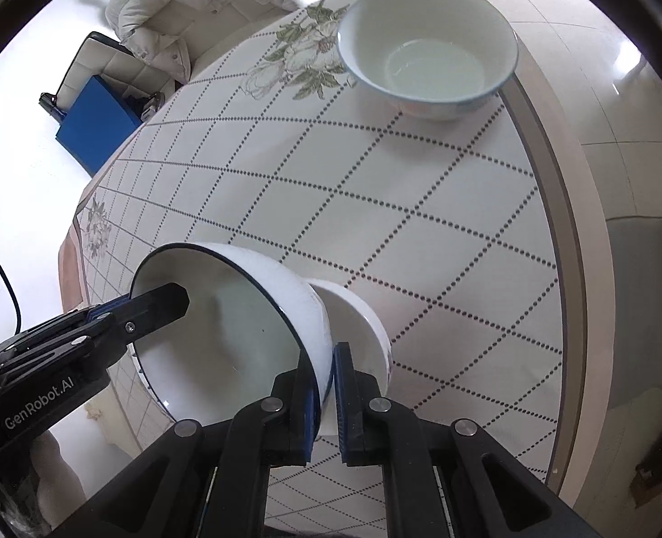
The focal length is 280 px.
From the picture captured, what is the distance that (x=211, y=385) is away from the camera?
0.15 metres

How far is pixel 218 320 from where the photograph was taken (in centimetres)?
15.5

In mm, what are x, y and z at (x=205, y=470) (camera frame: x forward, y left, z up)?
(59, 36, -58)

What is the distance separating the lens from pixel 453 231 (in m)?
0.18

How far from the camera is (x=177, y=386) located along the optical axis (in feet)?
0.44

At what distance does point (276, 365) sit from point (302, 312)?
0.223ft

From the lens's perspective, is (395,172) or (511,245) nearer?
(511,245)

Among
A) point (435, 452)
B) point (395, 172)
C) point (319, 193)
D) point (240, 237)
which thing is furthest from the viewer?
point (240, 237)

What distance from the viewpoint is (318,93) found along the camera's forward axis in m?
0.20

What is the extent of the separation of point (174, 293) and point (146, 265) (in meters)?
0.02

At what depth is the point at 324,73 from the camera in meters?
0.20

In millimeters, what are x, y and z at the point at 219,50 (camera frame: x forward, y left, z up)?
(602, 331, 671)

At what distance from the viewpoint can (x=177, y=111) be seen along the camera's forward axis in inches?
10.91

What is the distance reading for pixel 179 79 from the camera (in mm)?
680

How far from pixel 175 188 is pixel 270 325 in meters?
0.24

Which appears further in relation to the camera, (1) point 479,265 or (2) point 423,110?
(1) point 479,265

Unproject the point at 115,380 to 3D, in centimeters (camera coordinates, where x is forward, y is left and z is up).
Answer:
(43.5, 46.7, -24.0)

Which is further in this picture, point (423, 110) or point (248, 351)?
point (248, 351)

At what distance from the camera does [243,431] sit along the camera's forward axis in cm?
6.6

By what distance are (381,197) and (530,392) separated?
0.19 meters

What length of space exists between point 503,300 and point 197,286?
19.5cm

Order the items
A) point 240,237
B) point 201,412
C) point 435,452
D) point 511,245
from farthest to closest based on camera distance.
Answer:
point 240,237 → point 511,245 → point 201,412 → point 435,452

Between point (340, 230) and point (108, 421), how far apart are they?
88.5 cm
